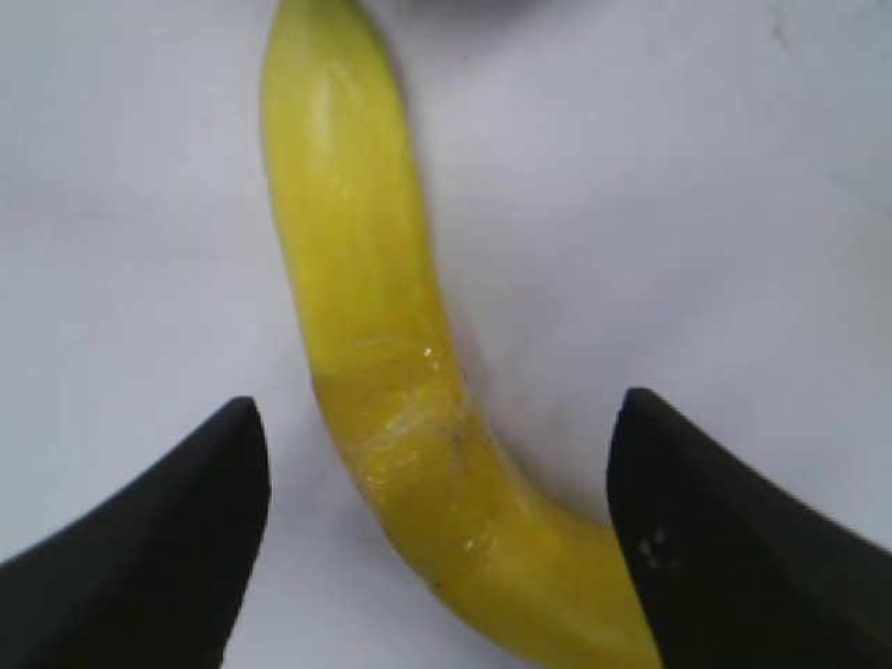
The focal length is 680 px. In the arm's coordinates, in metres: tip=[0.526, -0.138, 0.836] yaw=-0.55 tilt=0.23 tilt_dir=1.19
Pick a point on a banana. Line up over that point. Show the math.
Banana: pixel (392, 378)
Where the gripper would land: (443, 422)
Offset right in the picture ≈ -0.009 m
Offset up in the picture ≈ 0.010 m
Picture right, in the arm's axes = (cos(yaw), sin(yaw)) = (cos(-0.55), sin(-0.55)) = (0.853, -0.523)
Picture up, in the arm's axes = (-sin(yaw), cos(yaw)) = (0.523, 0.853)
Move = offset right × picture right + offset up × picture up = -0.009 × (0.853, -0.523) + 0.010 × (0.523, 0.853) = (-0.002, 0.013) m
New position = tip + move = (0.526, -0.138) + (-0.002, 0.013) = (0.524, -0.125) m
Distance to move = √((-0.002)² + 0.013²) = 0.013 m
Already lined up (within 0.02 m)? 0.013 < 0.02, so yes
